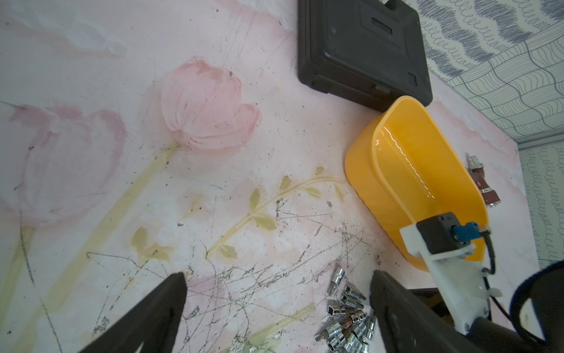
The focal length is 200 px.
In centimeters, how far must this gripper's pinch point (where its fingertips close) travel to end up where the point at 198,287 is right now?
13.2

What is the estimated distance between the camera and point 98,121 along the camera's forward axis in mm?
184

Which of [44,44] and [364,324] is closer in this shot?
[44,44]

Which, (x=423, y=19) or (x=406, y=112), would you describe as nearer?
(x=406, y=112)

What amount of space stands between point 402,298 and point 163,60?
278 mm

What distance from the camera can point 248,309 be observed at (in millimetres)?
204

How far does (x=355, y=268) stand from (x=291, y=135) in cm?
19.1

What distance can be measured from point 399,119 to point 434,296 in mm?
243

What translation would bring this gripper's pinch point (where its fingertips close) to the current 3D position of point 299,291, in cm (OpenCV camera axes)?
(2.5, 8.0, 13.5)

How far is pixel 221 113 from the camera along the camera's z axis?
235 millimetres

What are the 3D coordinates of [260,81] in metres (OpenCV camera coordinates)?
(-0.025, -0.115, 0.268)

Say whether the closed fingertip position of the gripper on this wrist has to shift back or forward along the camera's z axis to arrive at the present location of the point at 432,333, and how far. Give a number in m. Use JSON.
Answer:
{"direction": "back", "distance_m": 0.034}

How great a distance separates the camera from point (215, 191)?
214 millimetres

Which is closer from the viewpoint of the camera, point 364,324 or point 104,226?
point 104,226

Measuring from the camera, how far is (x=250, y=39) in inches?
10.82

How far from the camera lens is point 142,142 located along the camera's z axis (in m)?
0.195

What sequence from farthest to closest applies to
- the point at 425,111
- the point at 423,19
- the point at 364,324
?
the point at 423,19 → the point at 425,111 → the point at 364,324

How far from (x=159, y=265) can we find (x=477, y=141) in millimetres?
714

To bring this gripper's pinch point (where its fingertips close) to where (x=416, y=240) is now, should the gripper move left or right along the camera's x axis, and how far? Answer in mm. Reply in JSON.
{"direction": "right", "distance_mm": 143}

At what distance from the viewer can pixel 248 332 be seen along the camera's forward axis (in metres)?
0.199

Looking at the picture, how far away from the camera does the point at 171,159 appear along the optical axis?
203mm

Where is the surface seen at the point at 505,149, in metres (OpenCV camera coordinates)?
(0.661, -0.061, 0.573)

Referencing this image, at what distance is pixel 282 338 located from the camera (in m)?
0.212

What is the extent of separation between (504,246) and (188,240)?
2.185 ft

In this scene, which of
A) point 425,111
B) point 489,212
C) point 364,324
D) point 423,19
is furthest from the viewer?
point 489,212

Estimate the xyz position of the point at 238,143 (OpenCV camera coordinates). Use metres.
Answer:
(-0.048, -0.032, 0.236)

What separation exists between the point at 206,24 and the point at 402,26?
1.029 ft
